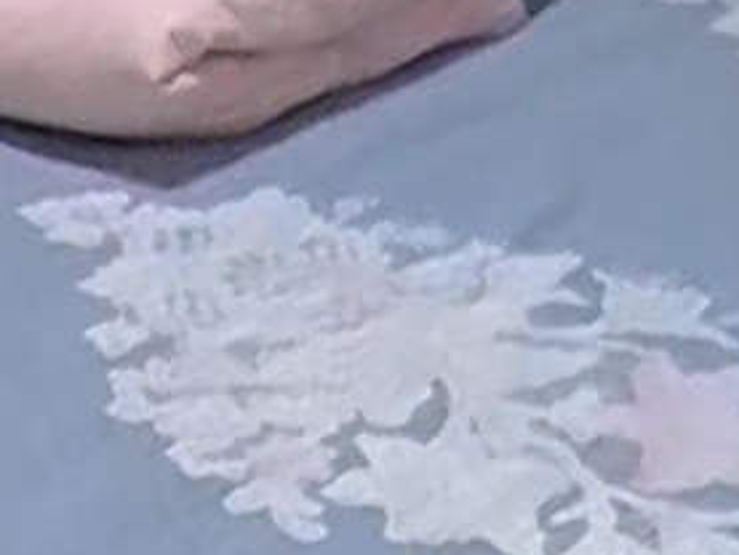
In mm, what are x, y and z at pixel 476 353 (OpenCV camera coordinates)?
(49, 35, 902)

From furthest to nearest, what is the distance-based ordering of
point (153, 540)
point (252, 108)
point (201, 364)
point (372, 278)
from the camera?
point (252, 108), point (372, 278), point (201, 364), point (153, 540)

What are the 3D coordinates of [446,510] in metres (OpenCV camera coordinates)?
(0.031, 0.093, 0.784)

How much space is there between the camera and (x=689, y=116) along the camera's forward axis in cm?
117.7

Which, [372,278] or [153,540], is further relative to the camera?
[372,278]

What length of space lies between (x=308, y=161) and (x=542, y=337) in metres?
0.230

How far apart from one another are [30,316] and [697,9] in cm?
59.1

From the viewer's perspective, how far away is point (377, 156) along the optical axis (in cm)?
109.1

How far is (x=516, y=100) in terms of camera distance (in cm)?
117.6

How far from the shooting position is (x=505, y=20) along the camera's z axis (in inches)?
49.80

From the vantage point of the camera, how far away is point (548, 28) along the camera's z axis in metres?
1.276

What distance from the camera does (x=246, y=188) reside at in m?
1.053

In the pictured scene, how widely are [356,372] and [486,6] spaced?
441mm

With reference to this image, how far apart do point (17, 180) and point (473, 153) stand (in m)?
0.263

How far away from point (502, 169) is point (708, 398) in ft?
0.879

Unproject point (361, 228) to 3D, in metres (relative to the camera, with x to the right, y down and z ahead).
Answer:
(-0.004, -0.026, 1.021)

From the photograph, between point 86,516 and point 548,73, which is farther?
point 548,73

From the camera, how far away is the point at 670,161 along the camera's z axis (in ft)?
3.667

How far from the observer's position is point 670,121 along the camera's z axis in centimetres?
116.9

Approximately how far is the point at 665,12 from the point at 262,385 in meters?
0.549

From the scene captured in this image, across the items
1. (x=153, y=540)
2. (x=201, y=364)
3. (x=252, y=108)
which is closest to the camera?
(x=153, y=540)

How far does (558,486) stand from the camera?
797 millimetres

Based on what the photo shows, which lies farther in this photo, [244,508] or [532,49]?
[532,49]
